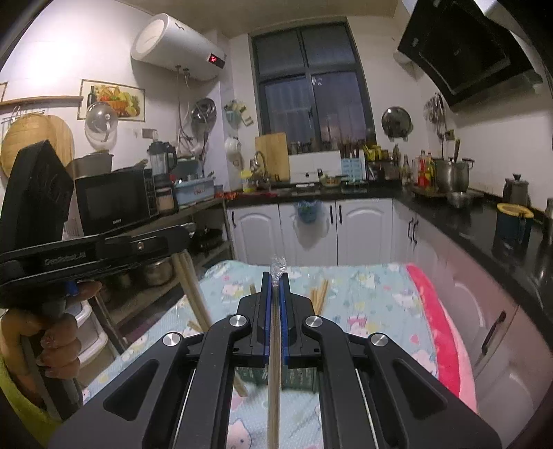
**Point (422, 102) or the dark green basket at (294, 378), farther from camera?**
point (422, 102)

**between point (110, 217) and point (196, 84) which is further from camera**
point (196, 84)

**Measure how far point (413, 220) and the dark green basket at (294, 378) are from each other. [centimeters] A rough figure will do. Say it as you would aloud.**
ninety-five centimetres

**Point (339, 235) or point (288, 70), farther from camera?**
point (288, 70)

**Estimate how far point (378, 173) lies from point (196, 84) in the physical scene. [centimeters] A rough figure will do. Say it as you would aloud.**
one hundred ninety-one centimetres

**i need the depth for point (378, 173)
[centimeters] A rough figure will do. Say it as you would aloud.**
one hundred sixty-four centimetres

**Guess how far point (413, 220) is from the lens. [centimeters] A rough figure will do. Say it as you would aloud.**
ninety-one centimetres

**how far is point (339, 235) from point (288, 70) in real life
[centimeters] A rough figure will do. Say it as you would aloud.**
one hundred eighty centimetres

